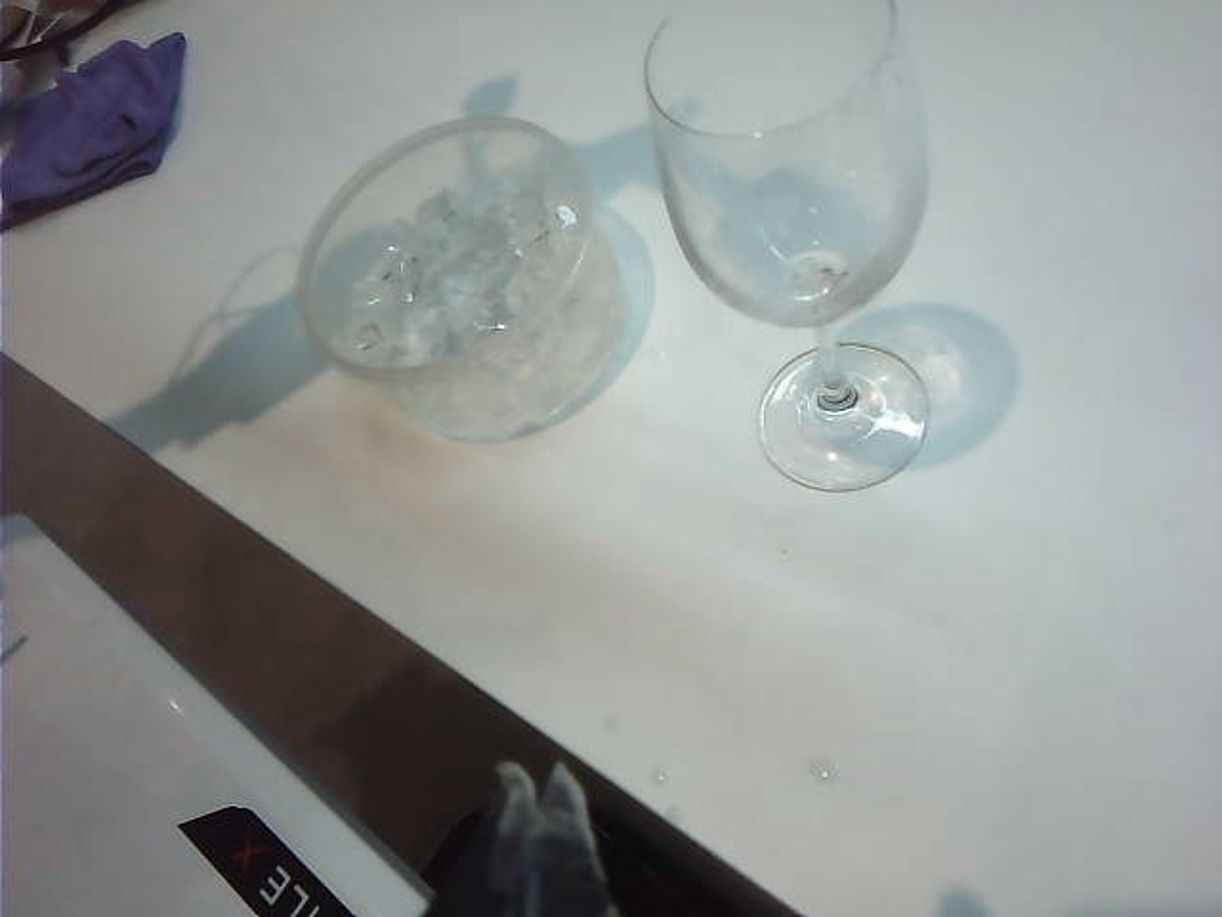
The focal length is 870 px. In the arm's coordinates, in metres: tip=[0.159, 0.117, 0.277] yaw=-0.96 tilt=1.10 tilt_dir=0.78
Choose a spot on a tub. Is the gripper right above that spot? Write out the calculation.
Tub: pixel (468, 277)
Where the gripper would land: (814, 914)
Offset right in the picture: about -0.147 m
Offset up in the picture: about 0.287 m
Picture right, in the arm's axes = (cos(yaw), sin(yaw)) = (cos(-0.96), sin(-0.96)) = (0.574, -0.819)
Picture up, in the arm's axes = (-sin(yaw), cos(yaw)) = (0.819, 0.574)
Move = offset right * picture right + offset up * picture up = -0.147 * (0.574, -0.819) + 0.287 * (0.819, 0.574) = (0.151, 0.285) m
Goal = tip + move = (0.159, 0.117) + (0.151, 0.285) = (0.310, 0.402) m
Distance to move = sqrt(0.151^2 + 0.285^2) = 0.323 m
Lined up (within 0.02 m)? 0.323 >= 0.02, so no
